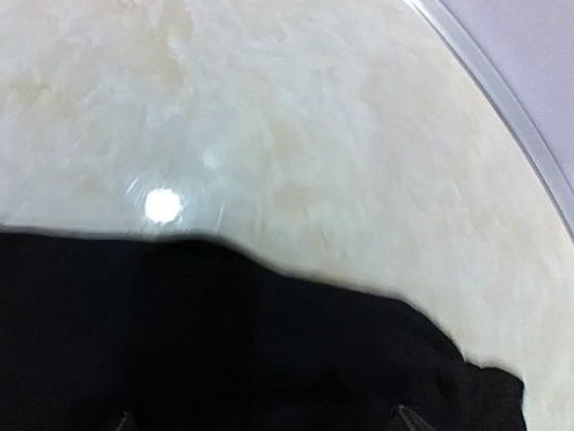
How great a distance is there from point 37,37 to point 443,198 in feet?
0.698

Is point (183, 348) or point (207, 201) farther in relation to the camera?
point (207, 201)

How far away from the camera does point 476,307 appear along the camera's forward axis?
193mm

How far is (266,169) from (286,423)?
104 mm

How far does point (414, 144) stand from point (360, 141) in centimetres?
3.1

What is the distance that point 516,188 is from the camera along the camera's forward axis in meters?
0.208

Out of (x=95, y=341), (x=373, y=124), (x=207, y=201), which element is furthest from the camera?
(x=373, y=124)

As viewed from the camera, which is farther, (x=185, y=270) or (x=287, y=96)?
(x=287, y=96)

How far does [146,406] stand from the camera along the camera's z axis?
0.130m

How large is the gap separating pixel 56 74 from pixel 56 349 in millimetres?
117

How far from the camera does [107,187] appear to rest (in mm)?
150

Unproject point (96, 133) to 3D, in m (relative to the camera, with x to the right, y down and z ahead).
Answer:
(-0.079, -0.035, 0.150)

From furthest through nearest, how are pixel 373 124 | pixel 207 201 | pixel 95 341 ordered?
pixel 373 124 → pixel 207 201 → pixel 95 341

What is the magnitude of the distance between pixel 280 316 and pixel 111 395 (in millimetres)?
73

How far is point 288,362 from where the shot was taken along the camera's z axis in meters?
0.147

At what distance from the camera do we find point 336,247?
0.174m

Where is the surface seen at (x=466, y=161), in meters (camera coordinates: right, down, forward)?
(0.097, -0.029, 0.198)

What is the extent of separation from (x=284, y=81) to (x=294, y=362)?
12.1 centimetres

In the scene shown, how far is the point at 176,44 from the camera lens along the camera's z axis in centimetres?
16.2

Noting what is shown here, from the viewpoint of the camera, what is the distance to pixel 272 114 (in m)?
0.171

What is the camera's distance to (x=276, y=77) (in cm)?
17.3

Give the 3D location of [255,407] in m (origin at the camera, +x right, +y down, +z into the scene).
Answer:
(-0.011, 0.073, 0.138)
